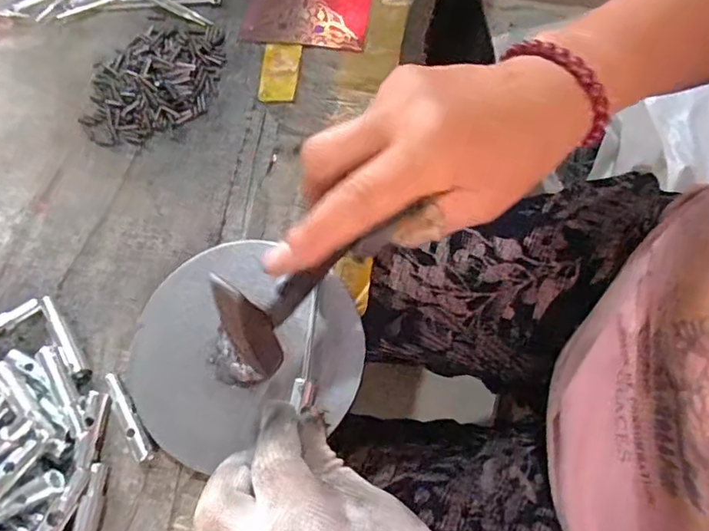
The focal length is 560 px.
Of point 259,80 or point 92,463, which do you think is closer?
point 92,463

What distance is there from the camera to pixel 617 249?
0.435 m

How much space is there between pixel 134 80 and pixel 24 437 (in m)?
0.223

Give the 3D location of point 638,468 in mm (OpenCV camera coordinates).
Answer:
(180, 129, 351)

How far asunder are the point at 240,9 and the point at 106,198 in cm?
16.1

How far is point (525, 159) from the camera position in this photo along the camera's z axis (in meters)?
0.257

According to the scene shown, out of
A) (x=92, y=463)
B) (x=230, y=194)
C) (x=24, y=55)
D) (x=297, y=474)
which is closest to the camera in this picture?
(x=297, y=474)

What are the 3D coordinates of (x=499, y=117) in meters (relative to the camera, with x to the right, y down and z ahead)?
(0.065, -0.066, 0.244)

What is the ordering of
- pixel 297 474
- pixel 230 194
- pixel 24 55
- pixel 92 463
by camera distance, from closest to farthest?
pixel 297 474 < pixel 92 463 < pixel 230 194 < pixel 24 55

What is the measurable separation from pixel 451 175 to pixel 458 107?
1.16 inches

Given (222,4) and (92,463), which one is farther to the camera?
(222,4)

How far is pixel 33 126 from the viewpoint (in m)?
0.374

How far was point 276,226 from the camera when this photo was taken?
1.129 feet

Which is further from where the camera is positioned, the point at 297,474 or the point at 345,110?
the point at 345,110

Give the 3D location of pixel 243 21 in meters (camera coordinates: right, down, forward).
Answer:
(-0.078, -0.172, 0.390)

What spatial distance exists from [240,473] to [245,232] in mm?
143

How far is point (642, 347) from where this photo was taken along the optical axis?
0.356m

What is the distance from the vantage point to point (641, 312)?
1.191ft

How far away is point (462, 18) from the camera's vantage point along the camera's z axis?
749 mm

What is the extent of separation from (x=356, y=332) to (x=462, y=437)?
20.7 cm

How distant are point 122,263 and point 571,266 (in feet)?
1.061

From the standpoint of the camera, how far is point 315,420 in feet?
0.940

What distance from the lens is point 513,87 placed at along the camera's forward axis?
0.252m
